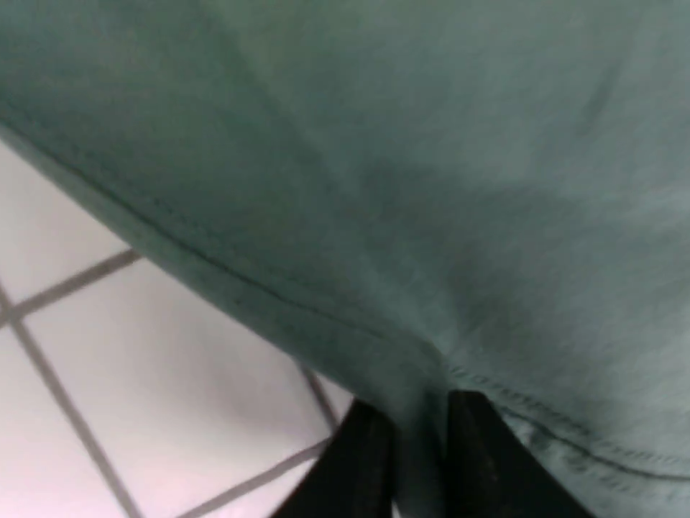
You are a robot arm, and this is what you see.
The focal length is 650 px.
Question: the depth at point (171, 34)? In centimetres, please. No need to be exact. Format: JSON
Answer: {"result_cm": 11}

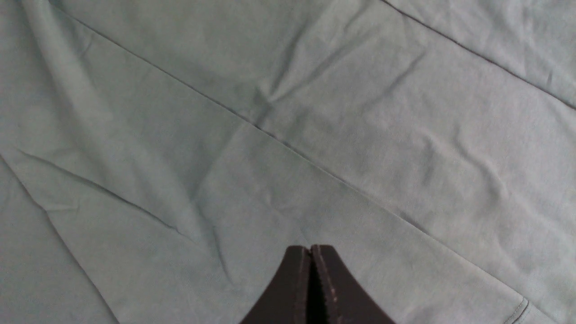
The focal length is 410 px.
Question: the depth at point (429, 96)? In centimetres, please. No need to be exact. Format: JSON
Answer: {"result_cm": 33}

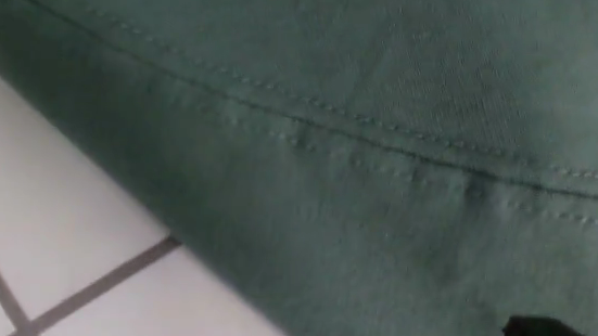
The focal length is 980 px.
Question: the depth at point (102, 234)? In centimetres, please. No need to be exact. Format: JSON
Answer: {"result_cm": 17}

